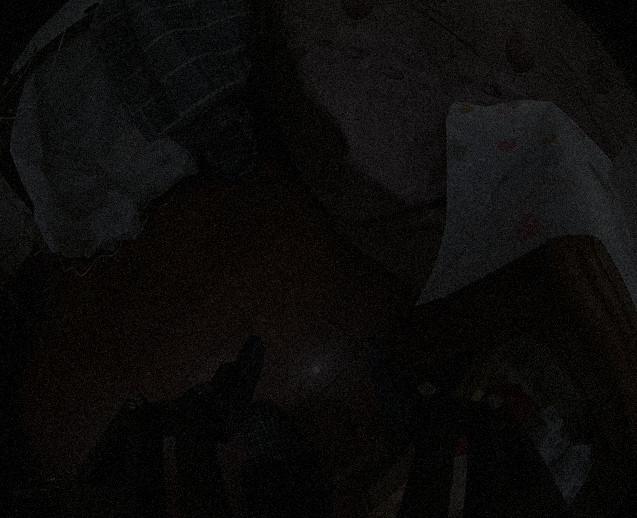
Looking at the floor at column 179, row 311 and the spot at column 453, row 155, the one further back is the floor at column 179, row 311.
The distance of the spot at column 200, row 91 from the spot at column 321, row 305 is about 62.1 cm.
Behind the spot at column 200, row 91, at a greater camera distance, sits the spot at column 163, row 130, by 13.0 cm.
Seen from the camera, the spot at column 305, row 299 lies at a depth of 59.8 cm.
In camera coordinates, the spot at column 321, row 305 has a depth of 59.0 cm.
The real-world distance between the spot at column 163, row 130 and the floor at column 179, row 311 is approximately 55.6 cm.
